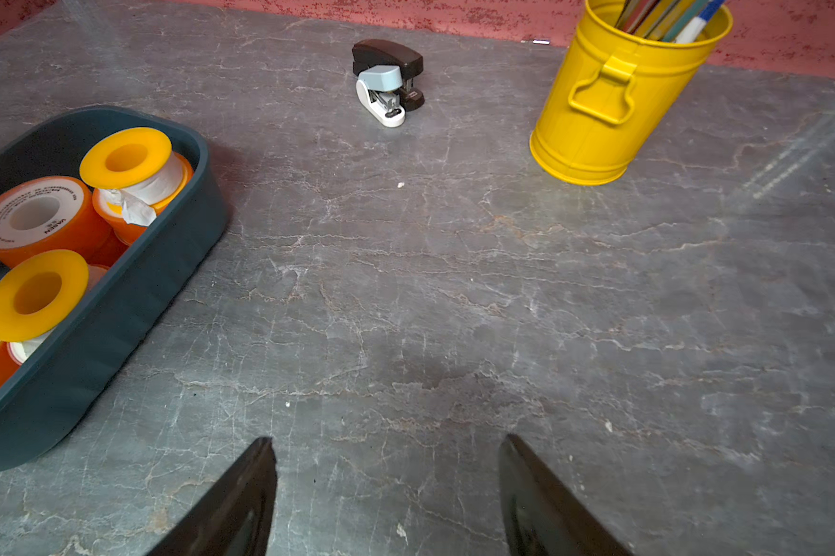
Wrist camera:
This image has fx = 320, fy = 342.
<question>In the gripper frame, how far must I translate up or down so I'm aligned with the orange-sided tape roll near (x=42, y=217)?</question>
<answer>Up by 16 mm.</answer>
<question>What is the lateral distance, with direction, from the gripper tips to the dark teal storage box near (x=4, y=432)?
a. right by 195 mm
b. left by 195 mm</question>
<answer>b. left by 195 mm</answer>
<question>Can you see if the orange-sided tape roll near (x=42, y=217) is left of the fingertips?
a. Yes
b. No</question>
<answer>a. Yes</answer>
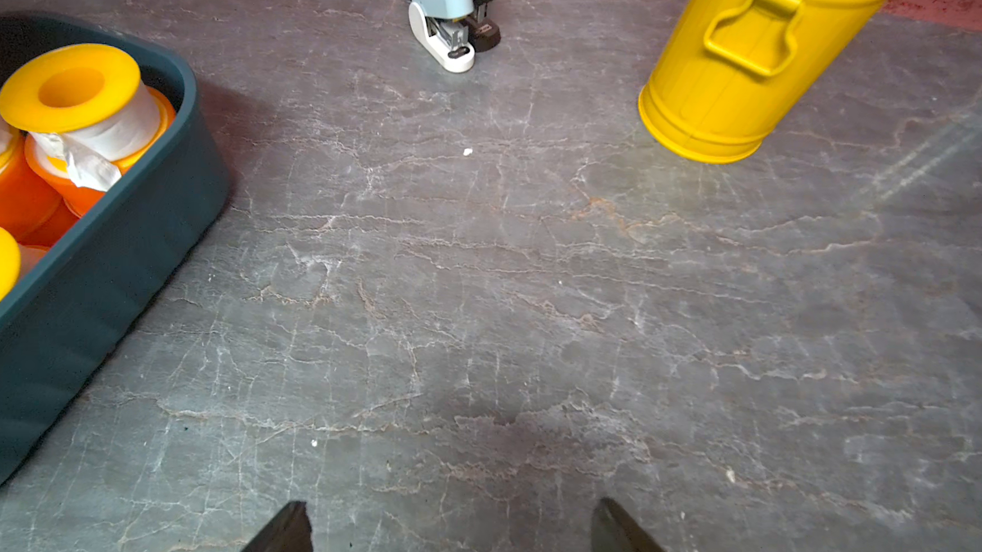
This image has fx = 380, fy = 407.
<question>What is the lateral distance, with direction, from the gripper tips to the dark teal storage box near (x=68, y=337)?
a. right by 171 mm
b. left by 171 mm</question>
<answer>b. left by 171 mm</answer>
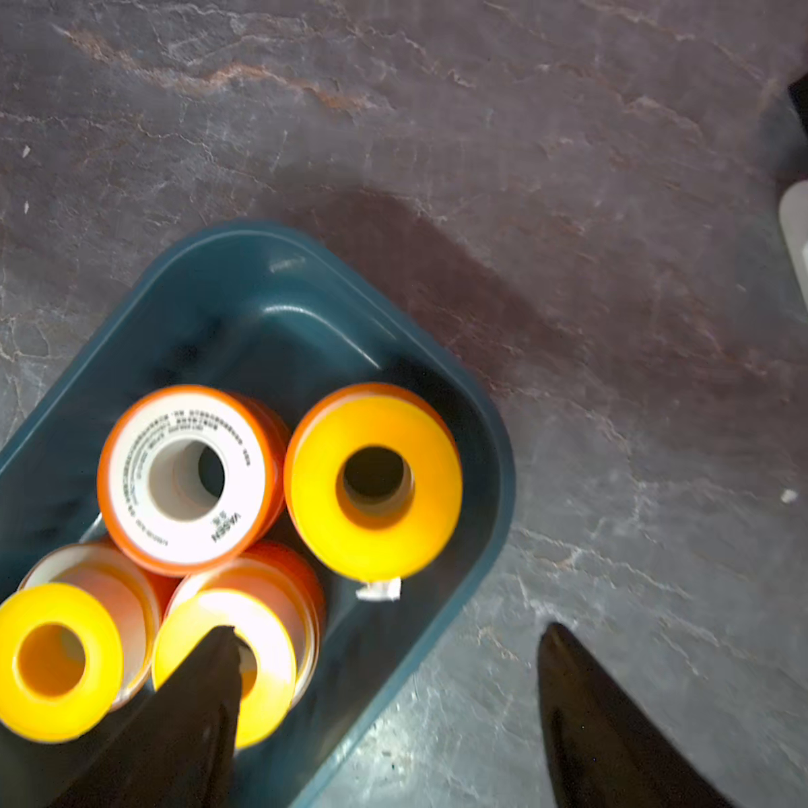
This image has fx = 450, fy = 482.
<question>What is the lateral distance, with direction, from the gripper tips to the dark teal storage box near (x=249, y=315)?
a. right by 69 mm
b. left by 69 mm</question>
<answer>b. left by 69 mm</answer>
